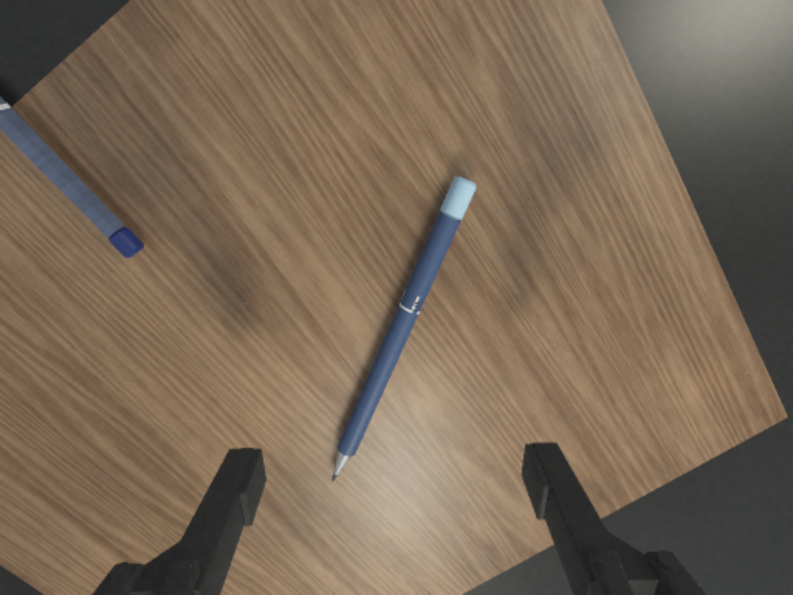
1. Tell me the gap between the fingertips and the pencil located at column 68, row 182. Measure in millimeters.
146mm
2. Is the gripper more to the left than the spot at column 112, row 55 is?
No
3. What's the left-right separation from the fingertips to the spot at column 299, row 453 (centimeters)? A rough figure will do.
4cm left
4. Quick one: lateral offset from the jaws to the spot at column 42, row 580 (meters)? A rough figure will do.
0.17m left
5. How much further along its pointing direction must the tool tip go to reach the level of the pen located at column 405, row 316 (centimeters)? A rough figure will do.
4cm
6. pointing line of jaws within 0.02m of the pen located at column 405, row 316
No
